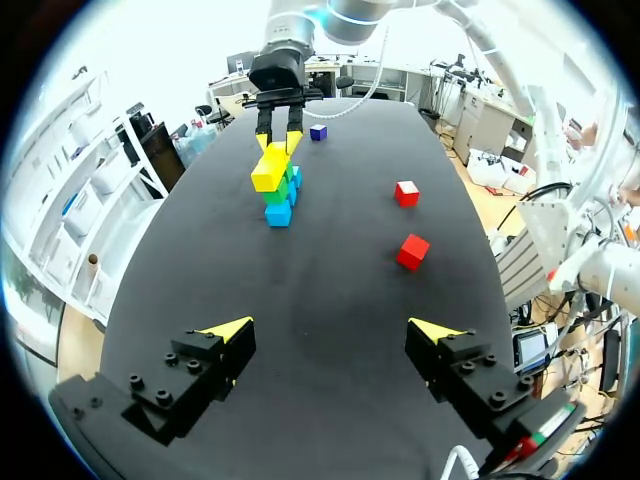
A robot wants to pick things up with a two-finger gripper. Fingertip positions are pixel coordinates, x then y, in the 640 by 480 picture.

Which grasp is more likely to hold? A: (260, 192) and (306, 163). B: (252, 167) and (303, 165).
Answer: B

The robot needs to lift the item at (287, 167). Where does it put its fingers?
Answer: [[250, 190], [296, 161]]

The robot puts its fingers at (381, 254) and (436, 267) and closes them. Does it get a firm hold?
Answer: Yes

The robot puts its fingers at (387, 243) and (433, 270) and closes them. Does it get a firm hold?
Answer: Yes

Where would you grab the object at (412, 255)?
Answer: [[395, 245], [427, 265]]

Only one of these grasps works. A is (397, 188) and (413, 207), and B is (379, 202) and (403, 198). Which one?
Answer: A

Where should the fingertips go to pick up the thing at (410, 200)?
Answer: [[389, 202], [425, 200]]

